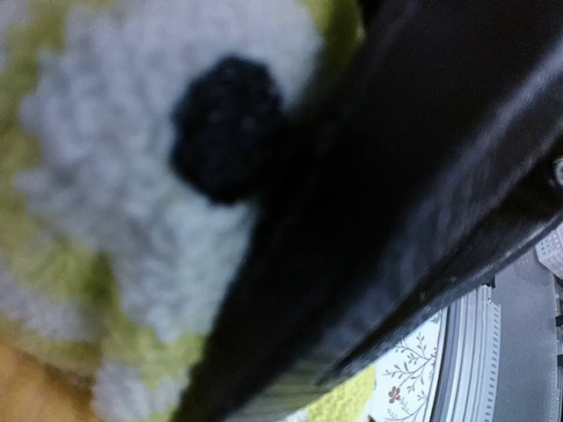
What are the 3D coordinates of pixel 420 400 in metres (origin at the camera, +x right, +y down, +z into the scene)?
(0.160, 0.218, 0.263)

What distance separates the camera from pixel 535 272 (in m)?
0.541

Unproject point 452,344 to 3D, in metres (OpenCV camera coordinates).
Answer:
(0.227, 0.180, 0.320)

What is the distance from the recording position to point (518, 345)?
387 mm

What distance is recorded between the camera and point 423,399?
0.869ft

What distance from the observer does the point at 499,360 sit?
0.345 metres

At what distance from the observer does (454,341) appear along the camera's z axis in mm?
324

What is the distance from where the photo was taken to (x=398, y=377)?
266 millimetres

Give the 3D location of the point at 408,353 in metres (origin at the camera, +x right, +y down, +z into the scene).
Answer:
(0.144, 0.164, 0.286)

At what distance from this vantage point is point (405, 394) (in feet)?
0.854

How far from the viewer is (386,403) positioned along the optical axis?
247 mm

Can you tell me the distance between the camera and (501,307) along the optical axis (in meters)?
0.407
